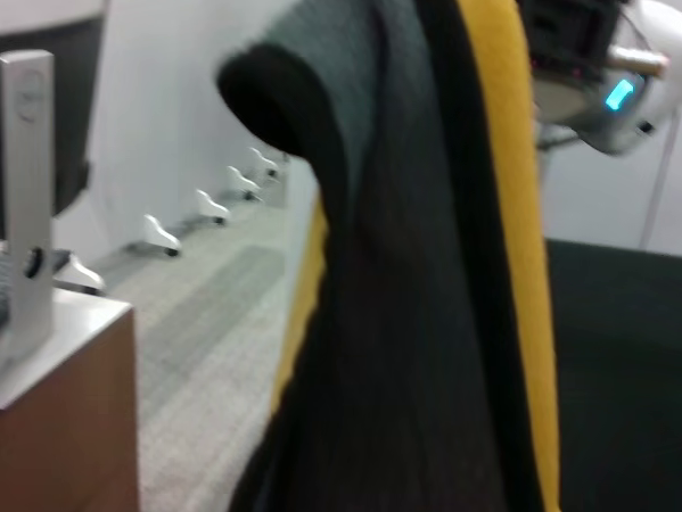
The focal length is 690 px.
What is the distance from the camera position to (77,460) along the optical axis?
3.188 feet

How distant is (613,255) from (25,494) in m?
0.754

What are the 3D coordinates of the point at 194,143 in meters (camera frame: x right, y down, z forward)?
(-0.622, -0.475, 2.941)

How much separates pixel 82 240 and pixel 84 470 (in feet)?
4.904

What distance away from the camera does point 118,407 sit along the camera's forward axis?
3.434 ft

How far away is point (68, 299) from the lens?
104.0 centimetres

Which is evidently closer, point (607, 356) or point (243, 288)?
point (607, 356)

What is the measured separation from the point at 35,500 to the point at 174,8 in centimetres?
211.5

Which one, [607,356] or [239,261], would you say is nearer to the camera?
[607,356]

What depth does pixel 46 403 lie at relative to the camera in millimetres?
876

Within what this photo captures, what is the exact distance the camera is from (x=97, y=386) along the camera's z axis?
98.0 centimetres

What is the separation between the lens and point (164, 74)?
2620 millimetres

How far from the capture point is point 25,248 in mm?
828

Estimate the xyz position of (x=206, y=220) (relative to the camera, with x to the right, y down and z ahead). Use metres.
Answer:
(-0.587, -0.157, 3.026)

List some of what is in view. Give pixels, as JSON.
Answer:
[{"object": "towel", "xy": [412, 269]}]

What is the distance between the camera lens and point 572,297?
59.8 cm

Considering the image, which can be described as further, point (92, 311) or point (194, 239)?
point (194, 239)

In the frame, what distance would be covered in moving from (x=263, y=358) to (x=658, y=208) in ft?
4.753
